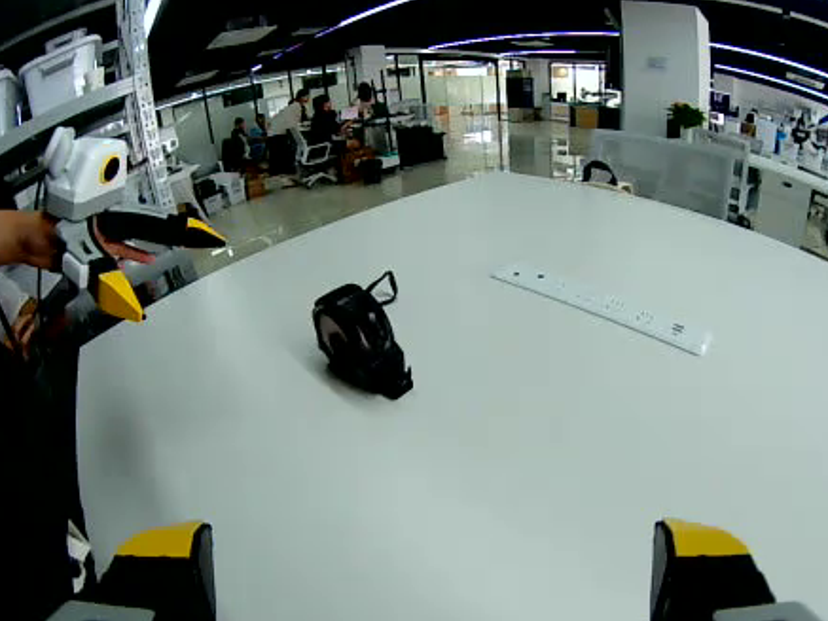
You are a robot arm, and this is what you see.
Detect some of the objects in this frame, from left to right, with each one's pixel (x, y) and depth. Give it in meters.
- office chair: [311, 161], 4.297 m
- black tape measure: [355, 334], 0.340 m
- green potted plant: [683, 118], 2.479 m
- white power strip: [696, 341], 0.383 m
- office chair: [698, 178], 0.823 m

